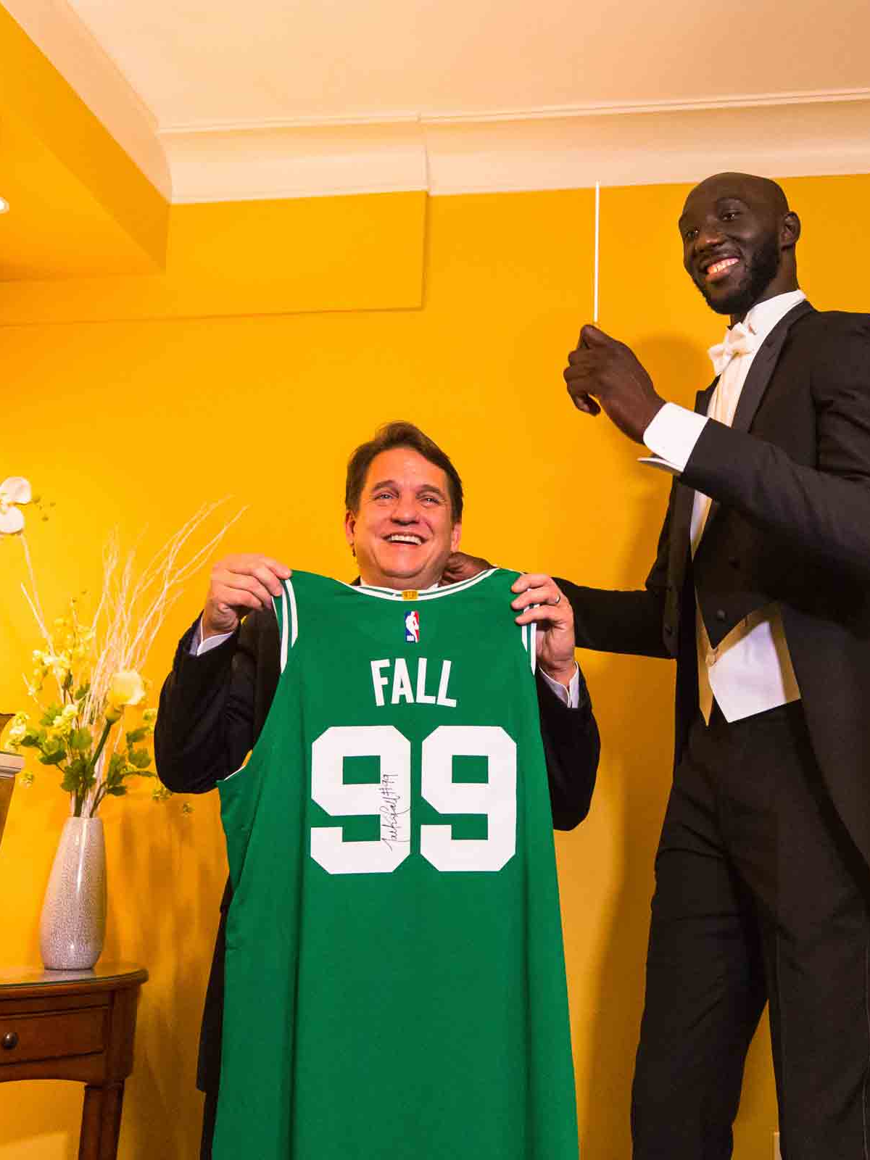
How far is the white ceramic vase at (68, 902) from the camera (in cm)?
234.2
